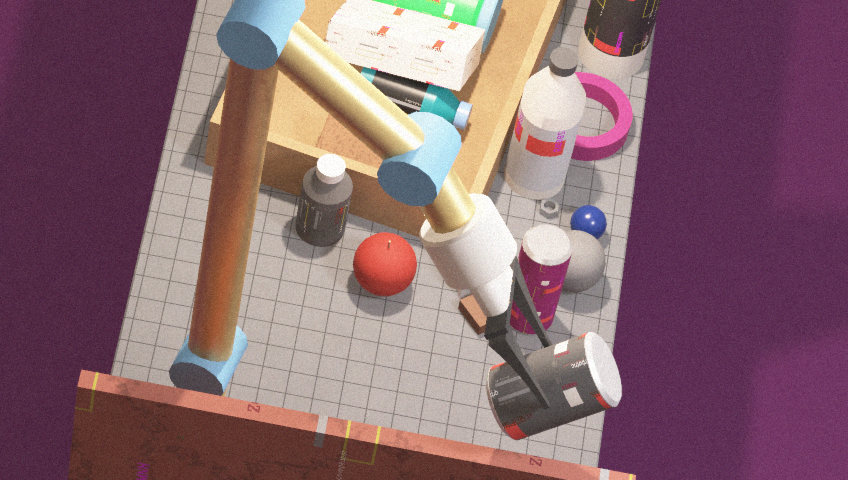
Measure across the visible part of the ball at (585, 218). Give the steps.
True size ≈ 3.9 cm
Edge pixels: (572, 214), (606, 226)
Apparent size = √((606 − 572)² + (226 − 214)²) = 36 px
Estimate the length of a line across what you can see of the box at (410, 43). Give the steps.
True size ≈ 17.1 cm
Edge pixels: (328, 23), (478, 61)
Apparent size = √((478 − 328)² + (61 − 23)²) = 155 px
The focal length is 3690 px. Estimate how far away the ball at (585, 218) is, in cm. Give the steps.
Depth = focal length × true size ÷ apparent size = 3690 × 3.9 ÷ 36 = 399.8 cm
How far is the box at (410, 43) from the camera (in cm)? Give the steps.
Depth = focal length × true size ÷ apparent size = 3690 × 17.1 ÷ 155 = 407.1 cm
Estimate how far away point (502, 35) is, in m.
4.17
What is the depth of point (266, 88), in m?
3.27
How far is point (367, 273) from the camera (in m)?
3.89
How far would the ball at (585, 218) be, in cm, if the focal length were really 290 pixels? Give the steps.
Depth = focal length × true size ÷ apparent size = 290 × 3.9 ÷ 36 = 31.4 cm
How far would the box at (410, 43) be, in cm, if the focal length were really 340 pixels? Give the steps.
Depth = focal length × true size ÷ apparent size = 340 × 17.1 ÷ 155 = 37.5 cm
